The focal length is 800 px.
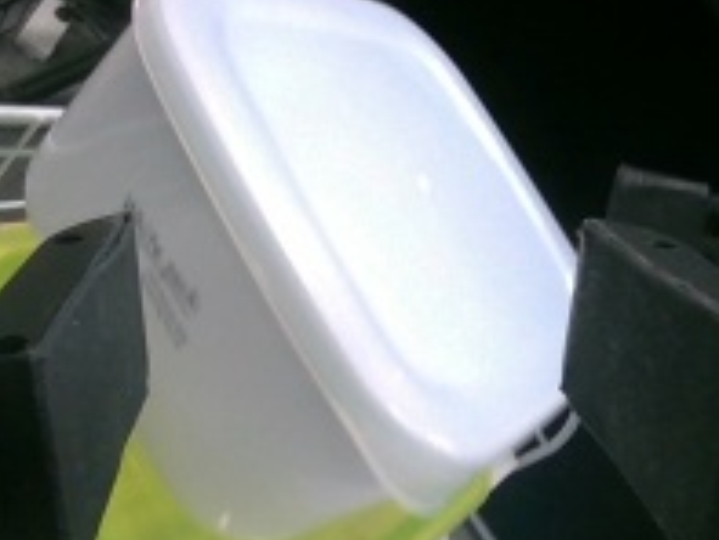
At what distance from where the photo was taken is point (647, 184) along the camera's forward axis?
0.263m

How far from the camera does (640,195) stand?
0.263 metres

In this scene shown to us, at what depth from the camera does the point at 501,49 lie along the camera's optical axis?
1.299m

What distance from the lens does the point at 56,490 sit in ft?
0.249

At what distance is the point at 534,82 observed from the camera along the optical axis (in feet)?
4.179

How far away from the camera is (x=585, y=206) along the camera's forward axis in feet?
4.126

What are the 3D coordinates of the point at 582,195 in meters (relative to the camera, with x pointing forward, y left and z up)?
(1.258, -0.342, 0.115)

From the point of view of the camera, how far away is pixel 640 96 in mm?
1192

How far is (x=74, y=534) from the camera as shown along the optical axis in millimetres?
80

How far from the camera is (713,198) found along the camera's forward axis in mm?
271

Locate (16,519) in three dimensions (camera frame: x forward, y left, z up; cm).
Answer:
(7.7, 3.5, -2.5)
